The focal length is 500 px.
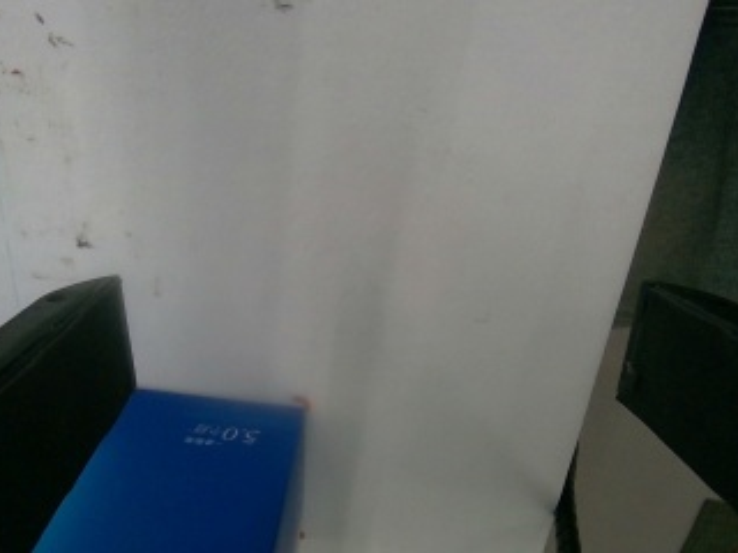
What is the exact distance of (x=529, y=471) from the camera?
278 millimetres

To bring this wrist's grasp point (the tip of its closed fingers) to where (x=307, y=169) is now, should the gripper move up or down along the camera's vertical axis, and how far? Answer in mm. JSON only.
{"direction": "up", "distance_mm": 55}

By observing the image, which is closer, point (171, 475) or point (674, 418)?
point (674, 418)

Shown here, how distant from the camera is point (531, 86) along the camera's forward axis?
209mm

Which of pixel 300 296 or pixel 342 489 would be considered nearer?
pixel 300 296

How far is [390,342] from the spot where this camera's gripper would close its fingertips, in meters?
0.139

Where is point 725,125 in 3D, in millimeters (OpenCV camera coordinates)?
(241, -103, 361)

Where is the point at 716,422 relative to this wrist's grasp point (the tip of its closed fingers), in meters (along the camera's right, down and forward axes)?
(0.051, 0.014, -0.036)

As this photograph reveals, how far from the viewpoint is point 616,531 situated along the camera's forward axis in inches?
43.94

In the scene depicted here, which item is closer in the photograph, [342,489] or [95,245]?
[95,245]

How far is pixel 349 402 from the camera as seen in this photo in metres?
0.262

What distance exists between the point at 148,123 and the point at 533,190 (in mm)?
171

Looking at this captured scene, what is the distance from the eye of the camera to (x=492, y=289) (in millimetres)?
240

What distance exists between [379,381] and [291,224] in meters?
0.092

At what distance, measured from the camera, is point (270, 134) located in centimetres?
21.5

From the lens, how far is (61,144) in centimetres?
21.6

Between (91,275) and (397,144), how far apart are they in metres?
0.162

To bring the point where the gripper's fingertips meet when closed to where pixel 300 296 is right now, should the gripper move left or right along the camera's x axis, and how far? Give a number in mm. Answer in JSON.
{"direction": "left", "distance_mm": 33}

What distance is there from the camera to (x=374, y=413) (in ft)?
0.868

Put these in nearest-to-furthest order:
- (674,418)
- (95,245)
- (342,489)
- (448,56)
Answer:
(674,418), (448,56), (95,245), (342,489)

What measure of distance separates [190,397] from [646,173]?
24.1cm

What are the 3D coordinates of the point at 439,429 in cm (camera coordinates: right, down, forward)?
(3.6, 8.1, 26.8)

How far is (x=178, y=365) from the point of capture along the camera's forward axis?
0.255 metres

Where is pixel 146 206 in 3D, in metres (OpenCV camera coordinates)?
(-0.104, -0.033, 0.226)

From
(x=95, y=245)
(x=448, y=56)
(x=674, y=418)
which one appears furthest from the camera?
(x=95, y=245)

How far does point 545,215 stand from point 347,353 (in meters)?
0.113

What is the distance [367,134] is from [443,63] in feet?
0.135
